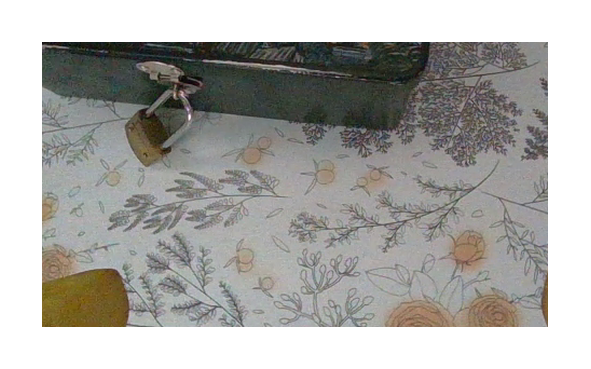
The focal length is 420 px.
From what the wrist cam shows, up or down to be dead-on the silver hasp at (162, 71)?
Up

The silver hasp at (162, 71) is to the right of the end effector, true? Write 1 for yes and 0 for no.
0

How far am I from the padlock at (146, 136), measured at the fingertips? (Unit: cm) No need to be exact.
19 cm

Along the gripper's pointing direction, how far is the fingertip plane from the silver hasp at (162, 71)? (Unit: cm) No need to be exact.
12 cm

